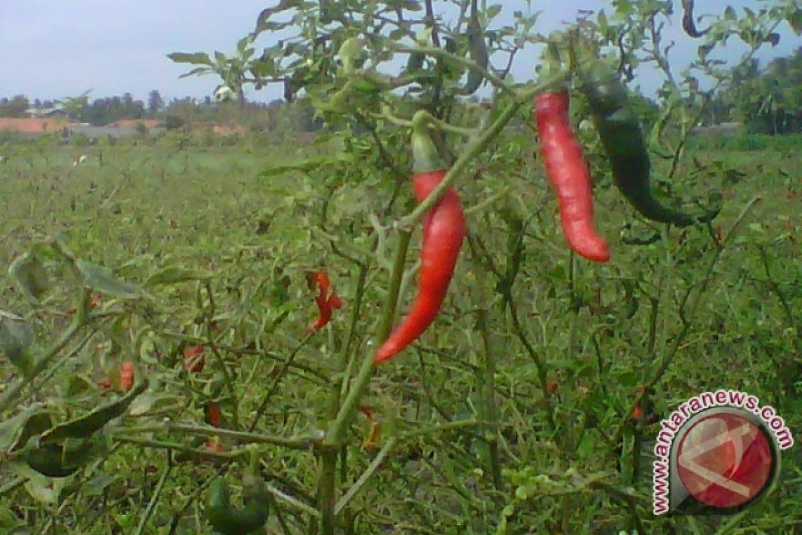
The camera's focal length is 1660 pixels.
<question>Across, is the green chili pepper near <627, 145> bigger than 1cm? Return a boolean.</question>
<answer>True</answer>
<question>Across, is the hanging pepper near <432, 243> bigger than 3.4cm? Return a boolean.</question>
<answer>False</answer>
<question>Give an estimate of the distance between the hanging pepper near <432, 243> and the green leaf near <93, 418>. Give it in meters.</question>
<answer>Around 0.18m.</answer>
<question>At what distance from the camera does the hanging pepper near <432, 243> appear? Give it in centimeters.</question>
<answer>Estimated at 79cm.</answer>
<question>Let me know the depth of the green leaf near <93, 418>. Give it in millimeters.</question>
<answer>The green leaf near <93, 418> sits about 730mm away.</answer>
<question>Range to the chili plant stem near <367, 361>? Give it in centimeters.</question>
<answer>It's roughly 80cm from the lens.</answer>
